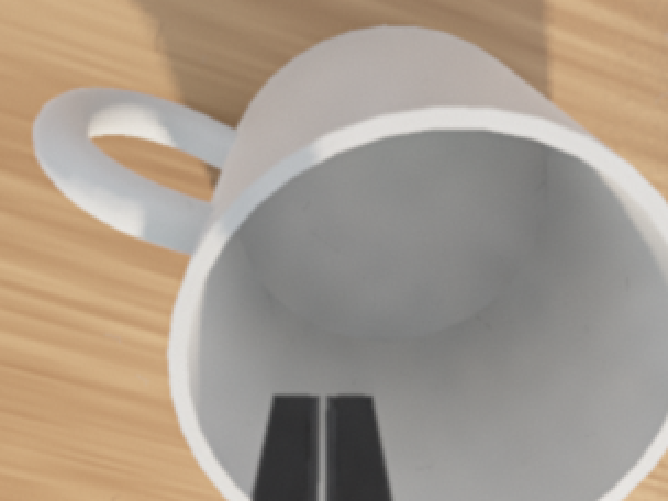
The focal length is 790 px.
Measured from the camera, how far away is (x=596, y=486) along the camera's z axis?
14.8 centimetres

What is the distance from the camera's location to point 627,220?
0.150m

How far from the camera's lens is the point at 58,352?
0.236 metres

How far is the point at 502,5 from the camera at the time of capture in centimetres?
20.2

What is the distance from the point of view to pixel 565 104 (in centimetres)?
21.2

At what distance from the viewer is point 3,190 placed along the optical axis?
0.216m

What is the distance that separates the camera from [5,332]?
0.765 ft

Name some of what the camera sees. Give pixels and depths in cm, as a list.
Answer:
- mug (414, 284): 22.6 cm
